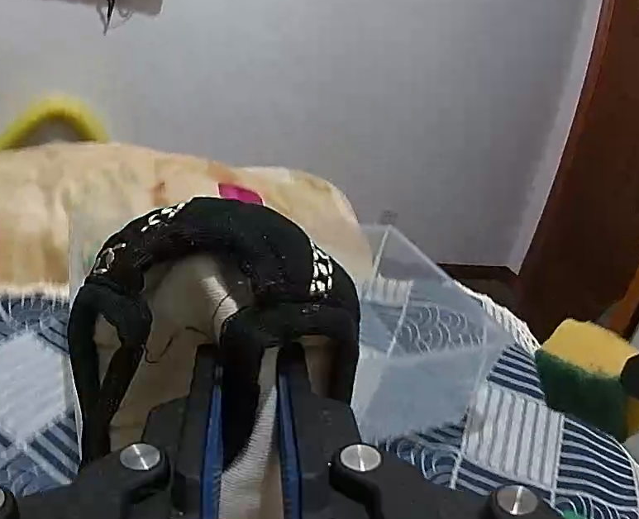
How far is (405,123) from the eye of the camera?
6.134 ft

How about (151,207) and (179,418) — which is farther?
(151,207)

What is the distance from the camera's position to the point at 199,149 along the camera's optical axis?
1.599 meters

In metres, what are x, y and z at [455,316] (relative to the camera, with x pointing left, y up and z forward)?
(-0.096, -0.041, 0.349)

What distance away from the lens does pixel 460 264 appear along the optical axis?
236.6cm

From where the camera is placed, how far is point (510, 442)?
1.046ft

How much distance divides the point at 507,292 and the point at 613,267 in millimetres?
618

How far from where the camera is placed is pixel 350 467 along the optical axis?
0.251ft

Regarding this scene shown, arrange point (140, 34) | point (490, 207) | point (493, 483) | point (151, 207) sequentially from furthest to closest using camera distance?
point (490, 207)
point (140, 34)
point (151, 207)
point (493, 483)

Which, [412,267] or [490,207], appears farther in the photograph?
[490,207]

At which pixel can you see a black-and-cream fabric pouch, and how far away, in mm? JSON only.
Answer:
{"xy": [221, 269], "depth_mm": 109}

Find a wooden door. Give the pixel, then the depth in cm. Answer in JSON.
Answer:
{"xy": [631, 109], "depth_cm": 183.1}

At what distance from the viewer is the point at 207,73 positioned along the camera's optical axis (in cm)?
148.8

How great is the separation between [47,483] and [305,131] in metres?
1.612

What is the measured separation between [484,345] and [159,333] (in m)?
0.230

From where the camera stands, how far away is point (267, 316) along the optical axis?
0.104 m

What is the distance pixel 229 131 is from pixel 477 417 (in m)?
1.441

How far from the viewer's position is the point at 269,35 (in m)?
1.507

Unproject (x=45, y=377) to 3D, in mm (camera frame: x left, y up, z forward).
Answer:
(166, -75, 275)
